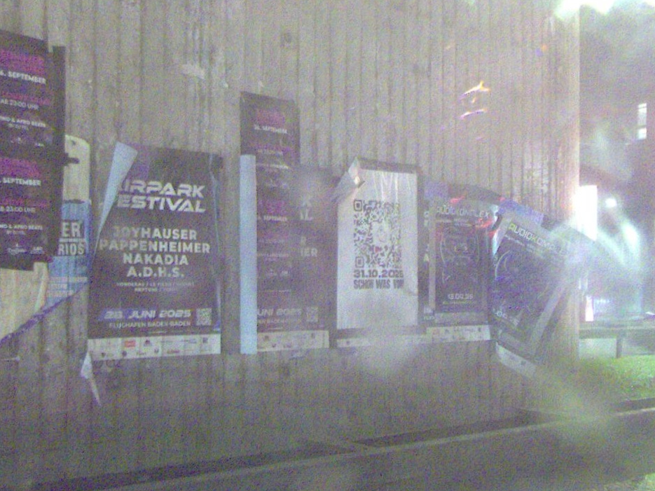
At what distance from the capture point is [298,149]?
3295 millimetres

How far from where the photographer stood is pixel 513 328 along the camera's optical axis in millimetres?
4095

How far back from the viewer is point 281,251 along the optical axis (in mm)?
3187

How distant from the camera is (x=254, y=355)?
3081mm

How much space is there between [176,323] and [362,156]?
1.28 metres

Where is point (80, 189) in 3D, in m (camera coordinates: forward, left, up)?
(2.60, 0.96, 0.21)

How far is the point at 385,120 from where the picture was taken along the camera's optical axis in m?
3.67

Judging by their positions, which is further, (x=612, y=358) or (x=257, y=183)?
(x=612, y=358)

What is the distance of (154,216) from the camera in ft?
9.10

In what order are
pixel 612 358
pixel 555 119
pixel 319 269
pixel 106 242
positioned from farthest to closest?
pixel 612 358
pixel 555 119
pixel 319 269
pixel 106 242

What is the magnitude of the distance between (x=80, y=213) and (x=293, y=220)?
102 centimetres

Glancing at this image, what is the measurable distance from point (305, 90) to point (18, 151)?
55.3 inches

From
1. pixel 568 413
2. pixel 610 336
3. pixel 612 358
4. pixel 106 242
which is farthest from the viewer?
pixel 610 336

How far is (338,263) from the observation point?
11.2ft

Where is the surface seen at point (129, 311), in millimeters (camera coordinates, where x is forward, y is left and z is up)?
(2703, 800, -254)

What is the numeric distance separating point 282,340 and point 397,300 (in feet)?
2.44

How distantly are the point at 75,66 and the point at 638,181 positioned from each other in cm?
4844

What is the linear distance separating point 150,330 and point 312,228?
96 centimetres

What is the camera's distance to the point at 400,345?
3676mm

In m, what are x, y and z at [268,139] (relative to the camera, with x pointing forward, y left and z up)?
(3.18, 0.28, 0.46)

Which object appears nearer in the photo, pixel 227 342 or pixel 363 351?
pixel 227 342

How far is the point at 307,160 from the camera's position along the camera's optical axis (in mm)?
3304
